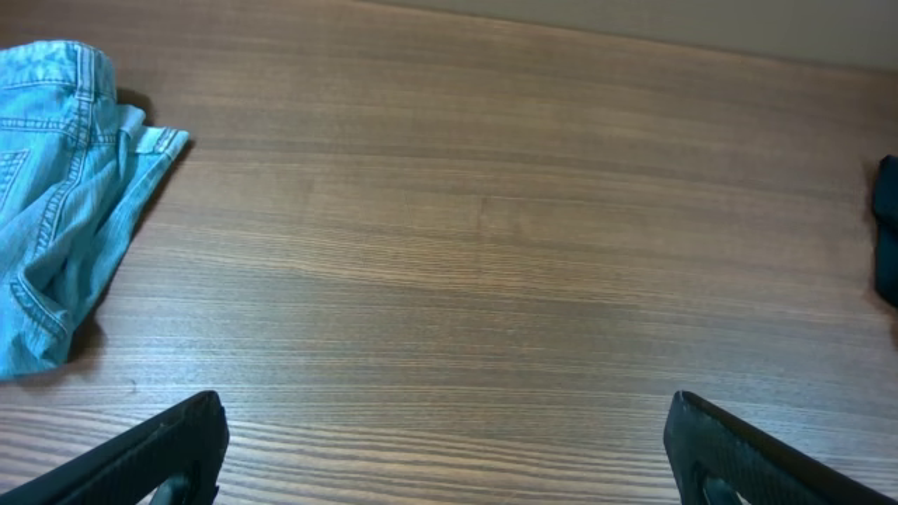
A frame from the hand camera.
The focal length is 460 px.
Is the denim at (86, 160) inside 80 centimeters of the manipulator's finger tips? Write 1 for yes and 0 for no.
1
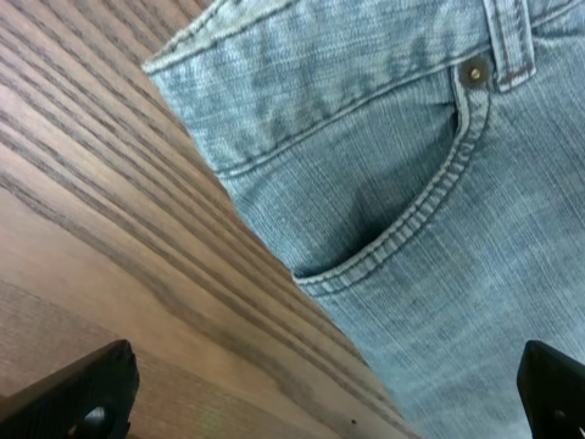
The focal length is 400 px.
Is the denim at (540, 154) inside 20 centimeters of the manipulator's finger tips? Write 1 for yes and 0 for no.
1
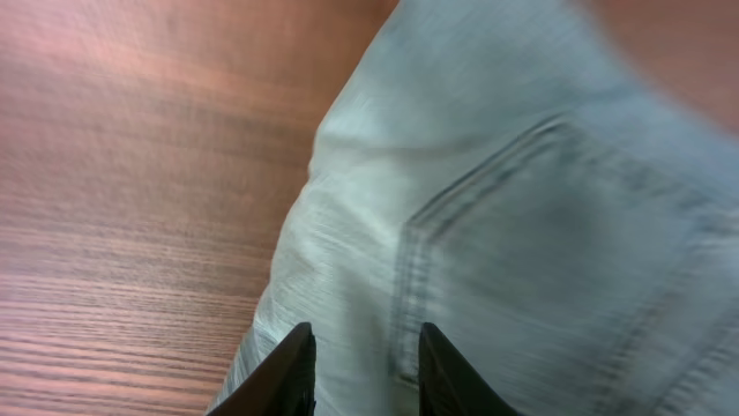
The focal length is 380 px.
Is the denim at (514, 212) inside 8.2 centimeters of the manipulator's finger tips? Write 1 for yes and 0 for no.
0
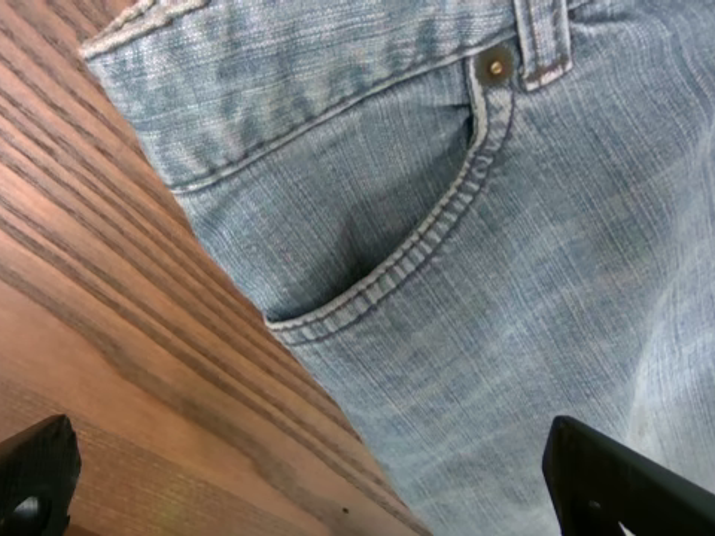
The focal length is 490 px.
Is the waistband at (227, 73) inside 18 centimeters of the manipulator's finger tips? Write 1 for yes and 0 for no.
1
